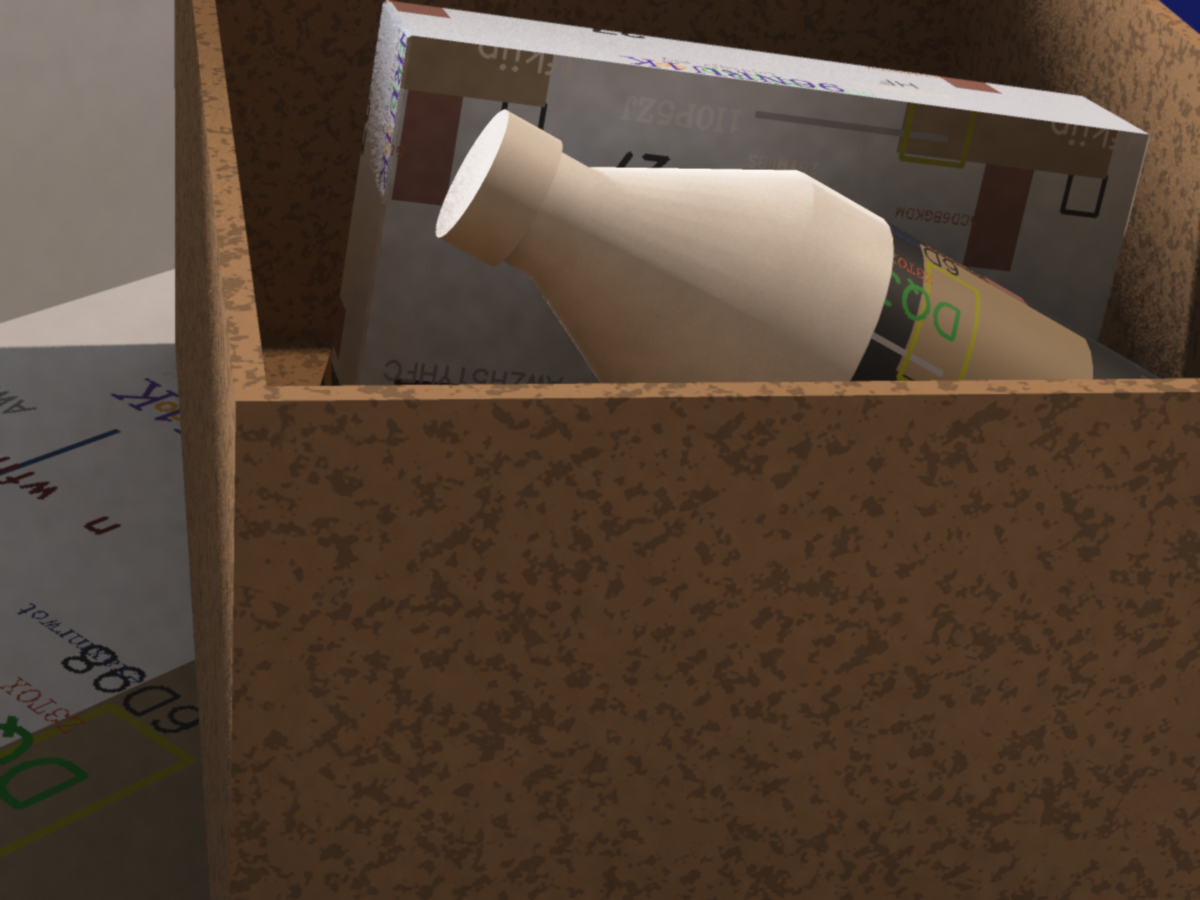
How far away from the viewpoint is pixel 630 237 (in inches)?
19.82

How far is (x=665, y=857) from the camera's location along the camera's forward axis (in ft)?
1.566

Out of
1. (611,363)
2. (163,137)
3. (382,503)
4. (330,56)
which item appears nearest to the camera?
(382,503)

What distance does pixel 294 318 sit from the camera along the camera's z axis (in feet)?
2.690

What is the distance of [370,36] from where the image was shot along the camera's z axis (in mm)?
779

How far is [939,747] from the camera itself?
0.476 m

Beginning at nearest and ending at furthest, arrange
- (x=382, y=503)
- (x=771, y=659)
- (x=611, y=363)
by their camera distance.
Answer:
1. (x=382, y=503)
2. (x=771, y=659)
3. (x=611, y=363)

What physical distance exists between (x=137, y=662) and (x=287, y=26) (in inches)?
8.92

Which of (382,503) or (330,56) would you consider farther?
(330,56)

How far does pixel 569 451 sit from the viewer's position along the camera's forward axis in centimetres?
43.1

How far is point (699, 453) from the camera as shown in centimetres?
43.6

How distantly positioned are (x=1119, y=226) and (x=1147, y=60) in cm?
8.2

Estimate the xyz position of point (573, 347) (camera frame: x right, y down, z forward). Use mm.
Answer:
(-6, -24, 582)

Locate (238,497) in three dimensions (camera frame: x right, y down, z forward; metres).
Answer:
(-0.062, 0.008, 0.424)

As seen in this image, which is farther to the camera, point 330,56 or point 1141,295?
point 330,56

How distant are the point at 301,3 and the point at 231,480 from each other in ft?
1.205

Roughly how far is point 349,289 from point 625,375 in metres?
0.107

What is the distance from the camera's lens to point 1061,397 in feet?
1.456

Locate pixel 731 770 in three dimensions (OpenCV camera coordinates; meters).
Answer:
(0.025, 0.061, 0.470)

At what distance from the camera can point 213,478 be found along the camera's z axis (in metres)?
0.514

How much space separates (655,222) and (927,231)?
0.110 meters

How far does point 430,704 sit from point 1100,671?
0.130m
